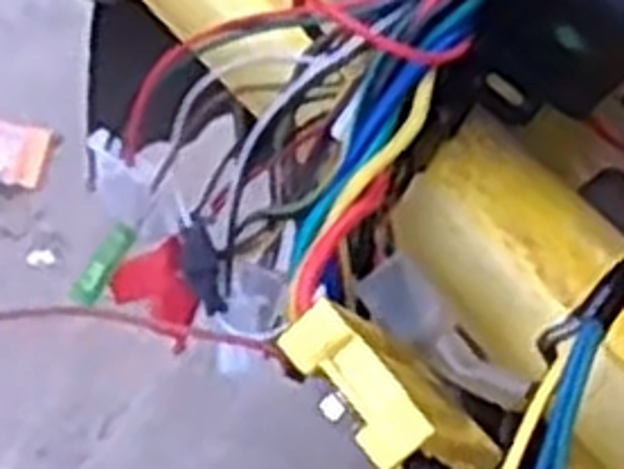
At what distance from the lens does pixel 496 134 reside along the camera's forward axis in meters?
0.385

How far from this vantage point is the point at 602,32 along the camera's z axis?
0.363 meters

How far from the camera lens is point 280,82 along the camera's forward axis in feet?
1.249

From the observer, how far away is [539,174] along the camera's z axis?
0.384 metres

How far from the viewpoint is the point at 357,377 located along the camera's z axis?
0.307 m

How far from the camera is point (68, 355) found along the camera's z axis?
3.299ft

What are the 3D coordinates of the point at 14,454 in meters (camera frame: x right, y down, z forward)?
(-0.188, 0.139, 0.976)

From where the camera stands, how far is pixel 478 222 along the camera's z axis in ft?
1.236

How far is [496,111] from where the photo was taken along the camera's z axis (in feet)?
1.280

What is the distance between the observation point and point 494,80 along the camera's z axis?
1.293 ft
